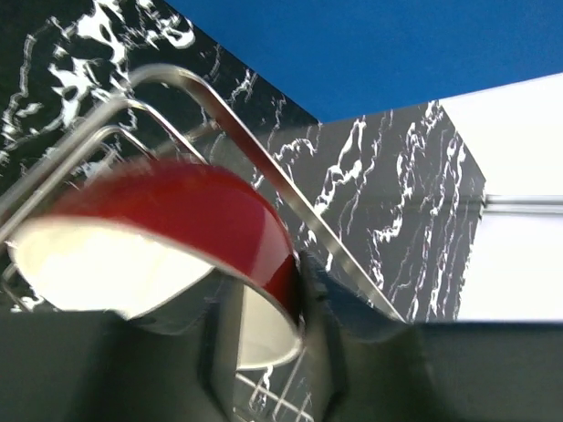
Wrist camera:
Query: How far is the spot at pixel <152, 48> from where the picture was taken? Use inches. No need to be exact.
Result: 9 inches from the camera.
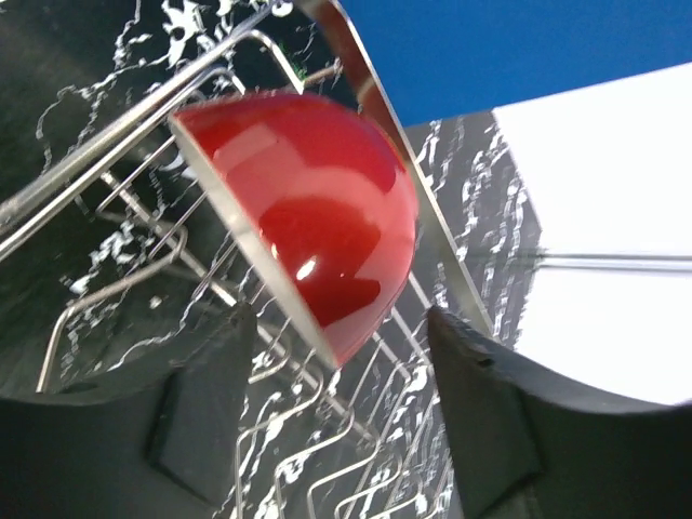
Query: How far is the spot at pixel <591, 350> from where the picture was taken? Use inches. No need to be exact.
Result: 26 inches from the camera.
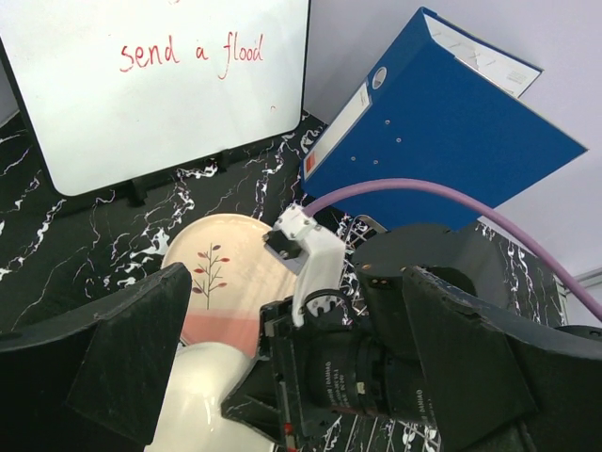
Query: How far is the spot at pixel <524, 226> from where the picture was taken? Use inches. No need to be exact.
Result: 34 inches from the camera.
